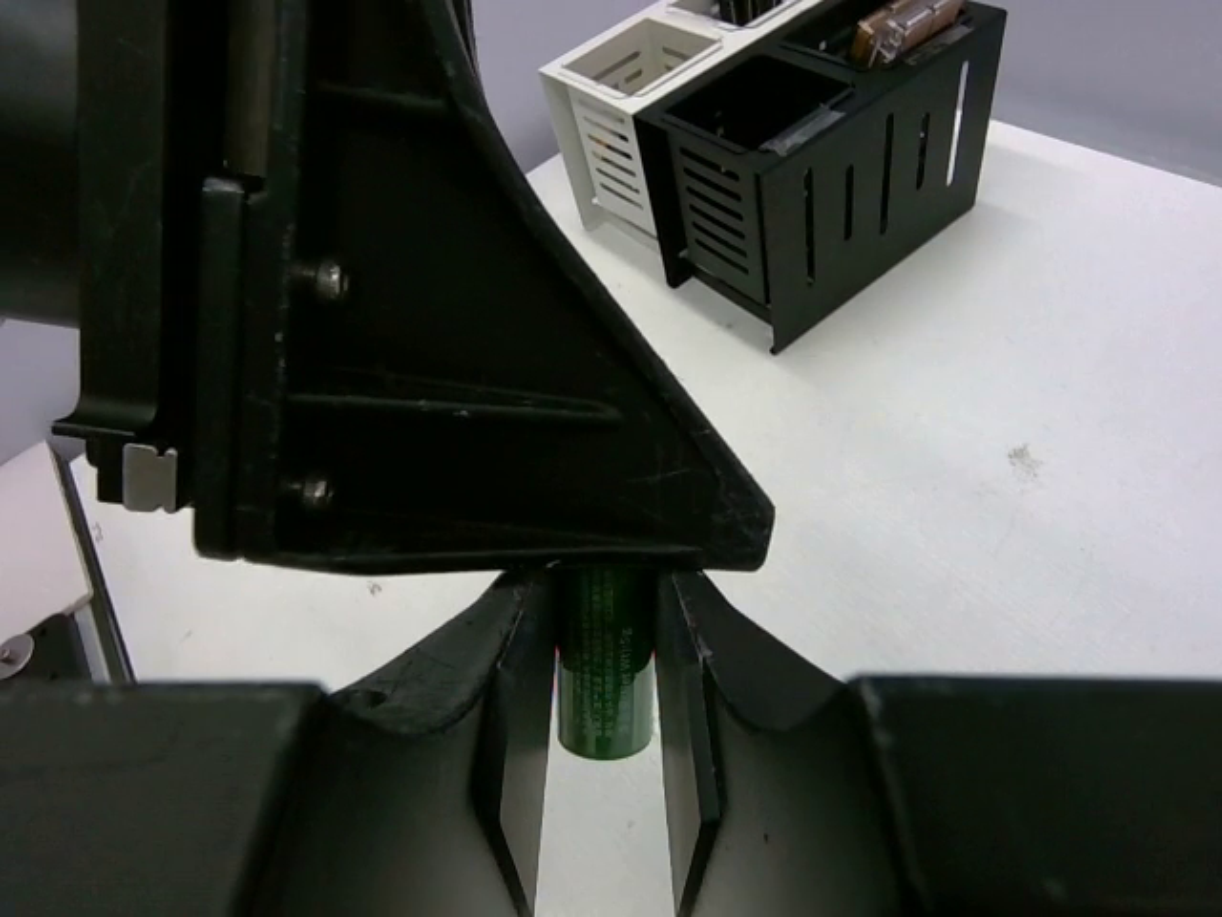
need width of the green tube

About 1.7 centimetres, judging by the image.

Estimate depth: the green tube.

About 13.9 centimetres.

